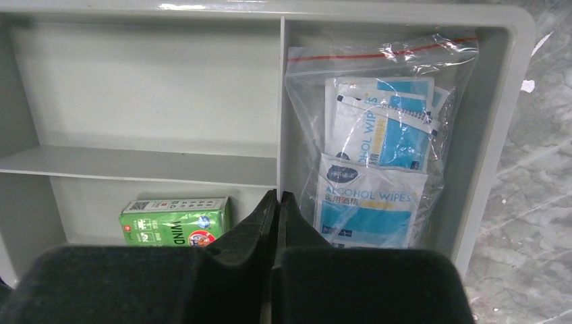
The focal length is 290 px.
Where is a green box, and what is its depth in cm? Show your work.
Position in the image: (183, 222)
Edges: (122, 224), (229, 221)
Size in the image = sqrt((229 - 122)**2 + (224 - 221)**2) = 107 px
True size ~ 5.7 cm
Depth = focal length * true size / size in the image = 290 * 5.7 / 107 = 15.4 cm
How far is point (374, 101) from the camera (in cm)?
13.3
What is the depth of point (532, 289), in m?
0.173
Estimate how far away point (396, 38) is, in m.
0.131
